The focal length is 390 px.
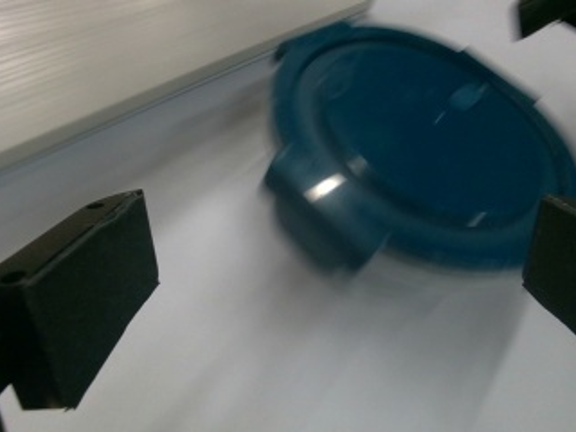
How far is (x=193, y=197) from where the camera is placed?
20.8 centimetres

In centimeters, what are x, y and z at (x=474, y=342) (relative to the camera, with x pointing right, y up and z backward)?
(9.4, -6.4, -19.1)

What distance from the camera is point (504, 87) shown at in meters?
0.19

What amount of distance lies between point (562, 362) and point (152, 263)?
213 millimetres

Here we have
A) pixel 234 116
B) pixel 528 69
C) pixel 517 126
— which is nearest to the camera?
pixel 517 126

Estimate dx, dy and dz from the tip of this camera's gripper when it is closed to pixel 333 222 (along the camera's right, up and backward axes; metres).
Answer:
(-0.001, 0.000, -0.026)

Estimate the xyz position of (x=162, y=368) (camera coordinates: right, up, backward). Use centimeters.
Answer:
(-5.0, -6.1, -15.9)

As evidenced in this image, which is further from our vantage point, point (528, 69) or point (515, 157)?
point (528, 69)

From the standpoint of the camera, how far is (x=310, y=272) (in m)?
0.20

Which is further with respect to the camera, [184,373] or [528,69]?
[528,69]

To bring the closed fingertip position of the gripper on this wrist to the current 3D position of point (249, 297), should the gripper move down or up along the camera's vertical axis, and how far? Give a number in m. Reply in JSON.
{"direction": "down", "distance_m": 0.036}

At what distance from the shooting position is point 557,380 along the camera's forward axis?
0.615 ft

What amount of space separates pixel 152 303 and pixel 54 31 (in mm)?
178

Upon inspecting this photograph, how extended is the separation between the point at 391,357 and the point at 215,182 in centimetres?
12.7

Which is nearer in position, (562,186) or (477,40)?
(562,186)

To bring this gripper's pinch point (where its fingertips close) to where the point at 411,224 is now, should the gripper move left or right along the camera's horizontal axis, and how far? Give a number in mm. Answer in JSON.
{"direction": "right", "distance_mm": 28}

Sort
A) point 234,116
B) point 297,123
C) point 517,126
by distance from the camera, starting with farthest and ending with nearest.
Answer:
point 234,116
point 517,126
point 297,123

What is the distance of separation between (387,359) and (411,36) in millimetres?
164

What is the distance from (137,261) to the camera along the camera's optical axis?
0.09 m

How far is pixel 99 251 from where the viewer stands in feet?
0.25

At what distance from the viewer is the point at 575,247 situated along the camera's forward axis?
0.07 meters

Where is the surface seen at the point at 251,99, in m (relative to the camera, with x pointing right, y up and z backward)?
(-0.024, 0.077, -0.260)

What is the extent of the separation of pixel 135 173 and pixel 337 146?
0.368 feet

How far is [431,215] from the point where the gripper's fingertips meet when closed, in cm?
5.1

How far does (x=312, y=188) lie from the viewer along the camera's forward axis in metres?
0.14

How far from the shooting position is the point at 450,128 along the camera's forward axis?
0.17 metres

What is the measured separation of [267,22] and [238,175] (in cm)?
13.9
